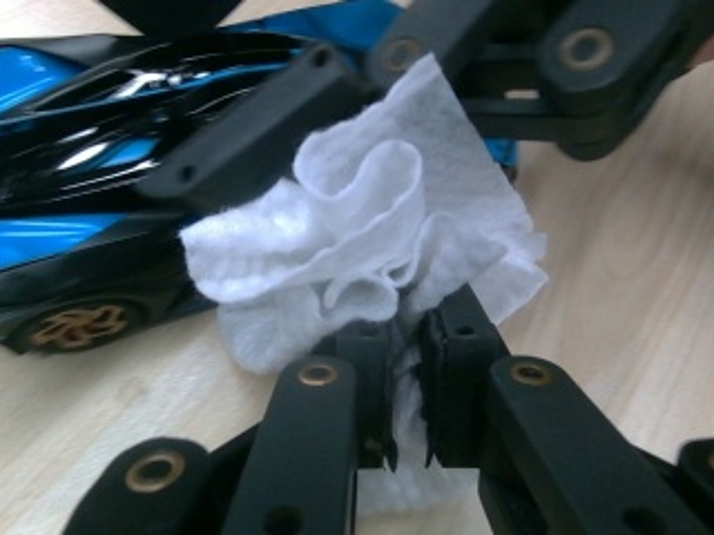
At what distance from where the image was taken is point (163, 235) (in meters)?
0.089

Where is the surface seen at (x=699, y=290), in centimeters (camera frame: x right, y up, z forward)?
(10.0, -0.7, 14.1)

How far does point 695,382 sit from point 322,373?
0.115 metres

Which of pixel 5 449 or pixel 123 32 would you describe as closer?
pixel 5 449

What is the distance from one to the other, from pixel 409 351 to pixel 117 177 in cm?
6.3

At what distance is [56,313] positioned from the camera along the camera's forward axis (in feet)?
0.281

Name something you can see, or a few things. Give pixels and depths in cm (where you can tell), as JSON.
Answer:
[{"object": "car", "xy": [21, 143], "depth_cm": 9.0}, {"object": "crumpled white wipe", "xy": [369, 235]}]

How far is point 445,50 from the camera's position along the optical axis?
0.061m

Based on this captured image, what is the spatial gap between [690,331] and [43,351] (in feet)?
0.524

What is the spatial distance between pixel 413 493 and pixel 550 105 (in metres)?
0.072

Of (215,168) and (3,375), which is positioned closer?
(215,168)

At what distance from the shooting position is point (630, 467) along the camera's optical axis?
4.6cm

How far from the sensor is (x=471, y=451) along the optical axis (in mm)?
69

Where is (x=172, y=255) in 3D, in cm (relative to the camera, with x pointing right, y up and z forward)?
(-3.5, 0.2, 9.1)

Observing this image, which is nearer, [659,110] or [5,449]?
[5,449]

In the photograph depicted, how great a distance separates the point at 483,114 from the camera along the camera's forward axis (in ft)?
0.217

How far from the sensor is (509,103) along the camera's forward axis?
6.5cm

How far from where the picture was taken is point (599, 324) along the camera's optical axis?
0.426 feet
